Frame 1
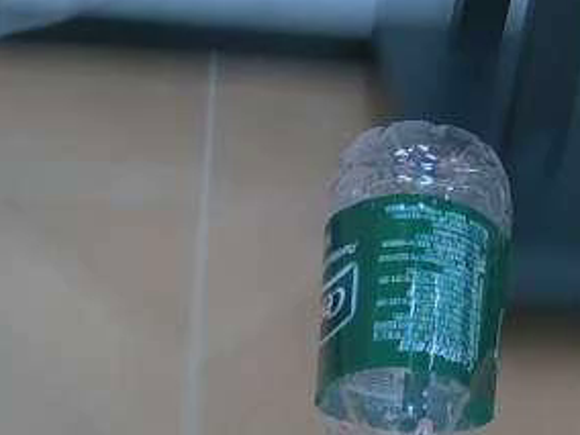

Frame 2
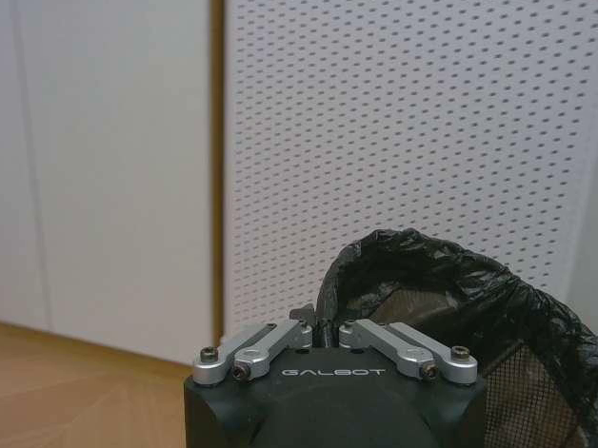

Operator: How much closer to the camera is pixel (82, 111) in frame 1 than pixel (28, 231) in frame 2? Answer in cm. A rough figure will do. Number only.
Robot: 12
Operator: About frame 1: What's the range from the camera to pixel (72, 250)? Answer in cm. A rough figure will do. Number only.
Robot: 57
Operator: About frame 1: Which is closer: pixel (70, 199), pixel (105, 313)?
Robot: pixel (105, 313)
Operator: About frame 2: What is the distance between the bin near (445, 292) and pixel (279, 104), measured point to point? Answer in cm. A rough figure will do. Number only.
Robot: 48
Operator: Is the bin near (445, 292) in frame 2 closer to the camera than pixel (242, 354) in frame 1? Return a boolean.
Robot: True
